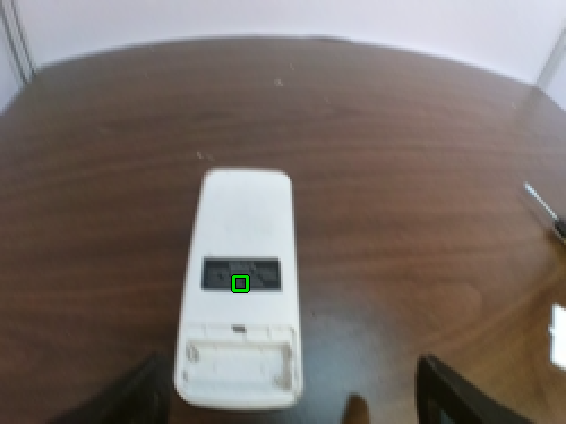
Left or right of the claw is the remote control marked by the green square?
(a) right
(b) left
b
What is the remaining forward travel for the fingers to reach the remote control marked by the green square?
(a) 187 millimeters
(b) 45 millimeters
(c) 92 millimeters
b
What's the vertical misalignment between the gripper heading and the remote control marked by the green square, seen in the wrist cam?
up by 6 millimeters
